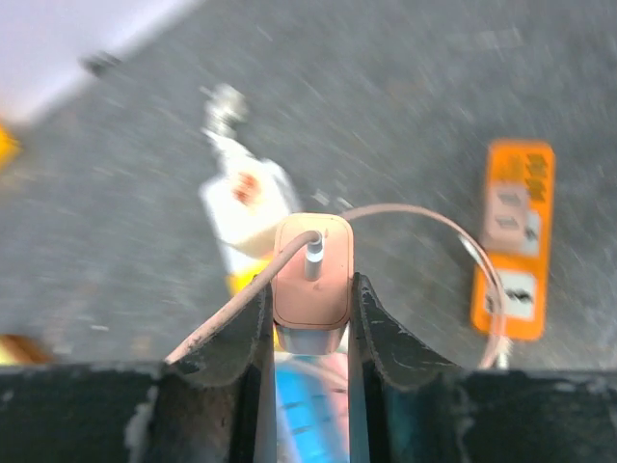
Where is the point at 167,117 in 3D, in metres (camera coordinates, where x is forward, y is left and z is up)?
(0.503, 0.168, 0.137)

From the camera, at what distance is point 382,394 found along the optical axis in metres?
0.061

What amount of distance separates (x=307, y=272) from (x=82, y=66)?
588mm

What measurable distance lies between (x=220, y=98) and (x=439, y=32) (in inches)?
9.95

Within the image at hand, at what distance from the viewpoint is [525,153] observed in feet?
1.105

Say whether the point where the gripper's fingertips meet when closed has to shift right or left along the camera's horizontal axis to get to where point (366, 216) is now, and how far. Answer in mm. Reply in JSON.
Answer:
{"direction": "right", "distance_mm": 52}

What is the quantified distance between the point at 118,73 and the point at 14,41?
0.118 m

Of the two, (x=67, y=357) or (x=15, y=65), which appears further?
(x=15, y=65)

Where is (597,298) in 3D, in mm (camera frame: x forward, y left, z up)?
(317, -226, -52)

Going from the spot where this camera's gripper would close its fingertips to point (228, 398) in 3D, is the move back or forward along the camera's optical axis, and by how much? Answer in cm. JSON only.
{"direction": "back", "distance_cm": 9.6}

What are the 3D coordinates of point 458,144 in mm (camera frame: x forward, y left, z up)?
(389, -142, 82)

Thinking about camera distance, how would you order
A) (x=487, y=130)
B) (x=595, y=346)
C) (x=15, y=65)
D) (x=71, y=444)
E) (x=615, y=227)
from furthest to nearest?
(x=15, y=65) > (x=487, y=130) > (x=615, y=227) > (x=595, y=346) > (x=71, y=444)

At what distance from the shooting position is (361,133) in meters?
0.422

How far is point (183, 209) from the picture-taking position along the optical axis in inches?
17.89

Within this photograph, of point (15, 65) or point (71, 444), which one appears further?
point (15, 65)

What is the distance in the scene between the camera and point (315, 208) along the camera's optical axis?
410 millimetres

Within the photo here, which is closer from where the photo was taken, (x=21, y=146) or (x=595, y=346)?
(x=595, y=346)

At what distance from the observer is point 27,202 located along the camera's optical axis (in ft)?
1.723

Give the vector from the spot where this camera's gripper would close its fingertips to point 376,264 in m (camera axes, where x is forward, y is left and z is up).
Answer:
(0.226, -0.059, -0.011)

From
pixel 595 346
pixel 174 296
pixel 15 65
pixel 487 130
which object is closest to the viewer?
pixel 595 346

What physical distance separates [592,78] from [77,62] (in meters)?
0.613

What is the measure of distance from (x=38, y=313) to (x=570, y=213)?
1.785ft

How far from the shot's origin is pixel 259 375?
0.078 m

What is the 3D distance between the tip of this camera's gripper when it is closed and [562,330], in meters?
0.264

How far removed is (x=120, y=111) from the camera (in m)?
0.529

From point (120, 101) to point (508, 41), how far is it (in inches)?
17.96

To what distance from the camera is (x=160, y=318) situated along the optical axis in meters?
0.421
